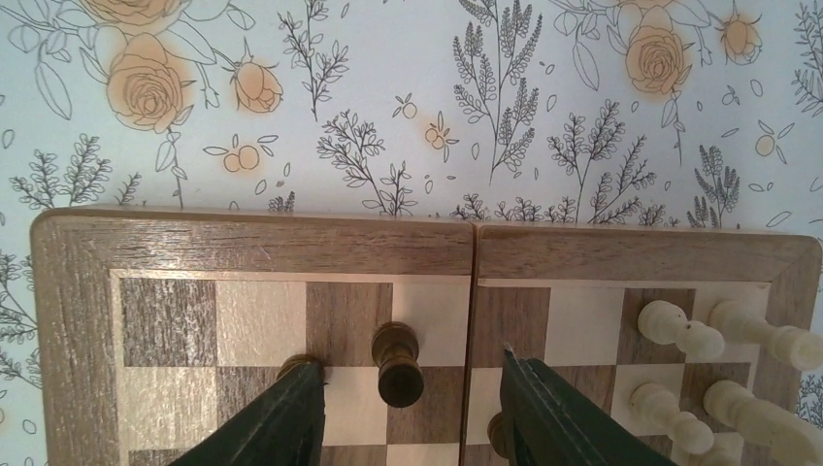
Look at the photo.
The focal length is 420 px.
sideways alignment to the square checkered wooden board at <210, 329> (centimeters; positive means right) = -7.2
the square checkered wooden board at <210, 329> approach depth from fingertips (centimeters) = 4.0
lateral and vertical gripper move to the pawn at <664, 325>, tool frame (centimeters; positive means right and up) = [8.7, -2.1]
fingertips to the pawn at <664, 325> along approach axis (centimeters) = 5.2
